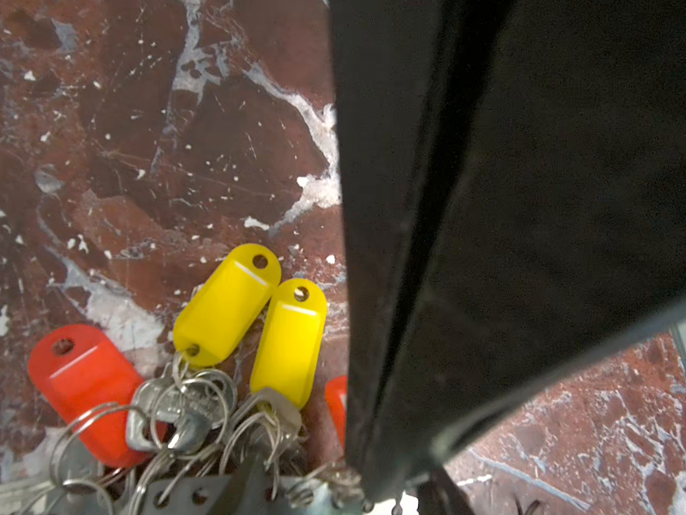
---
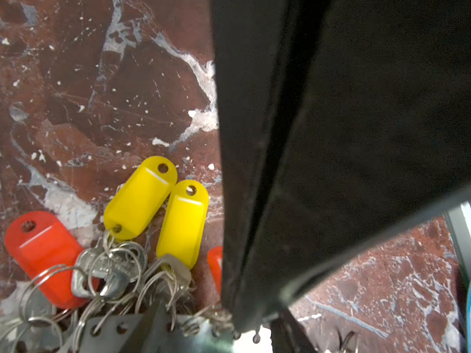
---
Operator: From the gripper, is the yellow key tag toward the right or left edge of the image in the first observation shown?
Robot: Left.
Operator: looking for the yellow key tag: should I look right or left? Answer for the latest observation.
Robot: Left.
